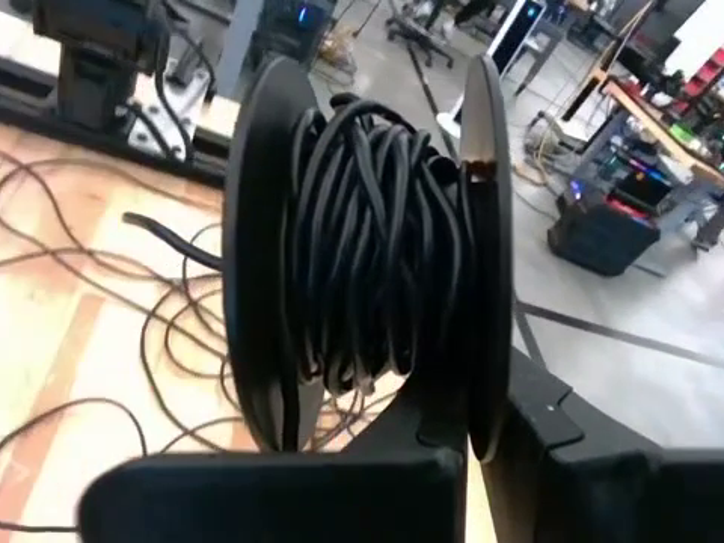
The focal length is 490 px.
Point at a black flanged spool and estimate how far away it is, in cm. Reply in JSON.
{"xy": [249, 240], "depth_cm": 7.8}
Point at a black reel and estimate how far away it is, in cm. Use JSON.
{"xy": [367, 258], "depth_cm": 8.5}
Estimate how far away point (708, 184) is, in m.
2.758
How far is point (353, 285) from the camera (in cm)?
8.5
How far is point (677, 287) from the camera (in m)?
3.258
